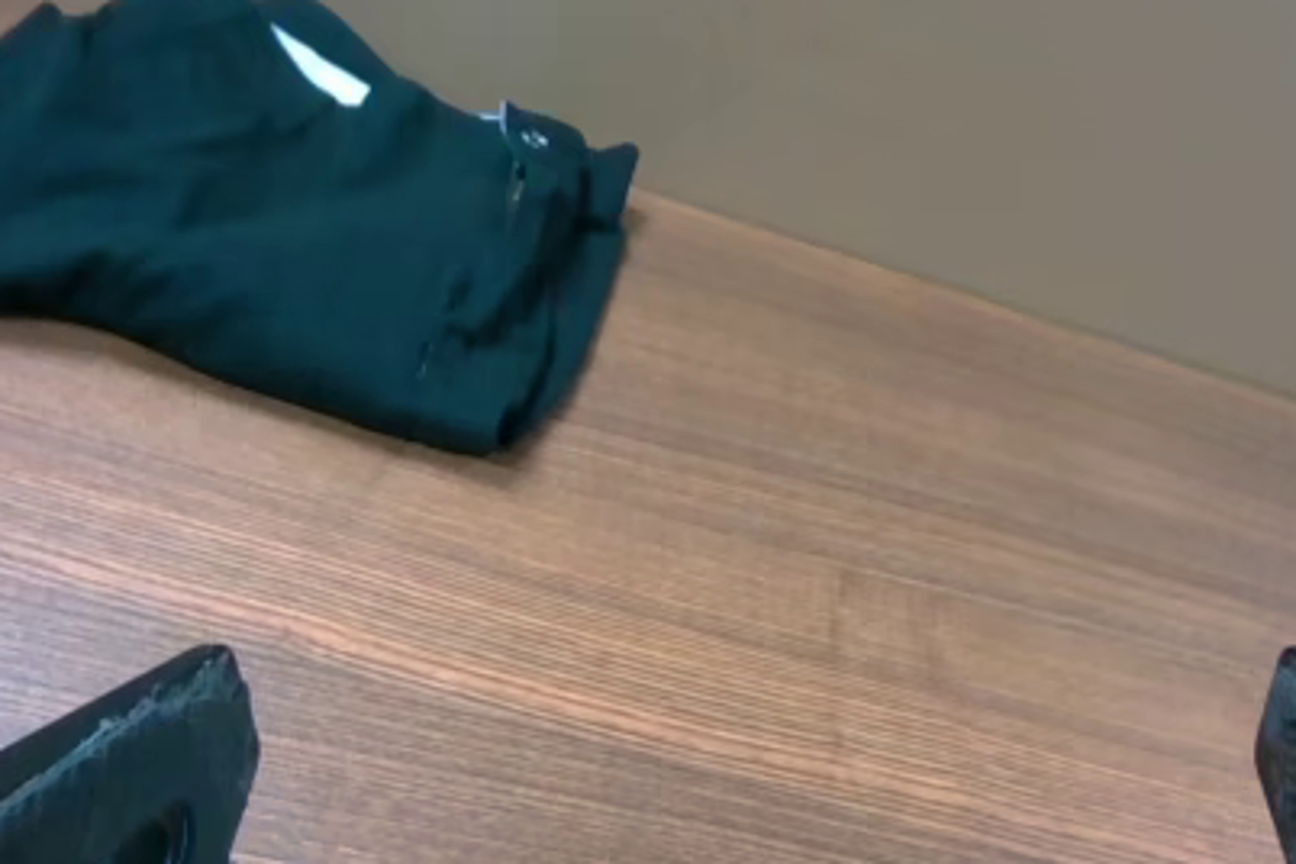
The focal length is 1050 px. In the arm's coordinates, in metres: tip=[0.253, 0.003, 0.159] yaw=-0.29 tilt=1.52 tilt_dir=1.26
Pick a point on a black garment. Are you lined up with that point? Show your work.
Black garment: at (108, 178)
Where the gripper would land, going straight down: below the picture
Offset right in the picture: about -0.215 m
Offset up in the picture: about 0.304 m
Picture right, in the arm's axes = (cos(yaw), sin(yaw)) = (cos(-0.29), sin(-0.29)) = (0.958, -0.286)
Picture up, in the arm's axes = (-sin(yaw), cos(yaw)) = (0.286, 0.958)
Move = offset right * picture right + offset up * picture up = -0.215 * (0.958, -0.286) + 0.304 * (0.286, 0.958) = (-0.119, 0.353) m
New position = tip + move = (0.253, 0.003) + (-0.119, 0.353) = (0.134, 0.356) m
Distance to move = sqrt((-0.119)^2 + 0.353^2) = 0.373 m
Lined up (within 0.02 m)? 0.373 >= 0.02, so no
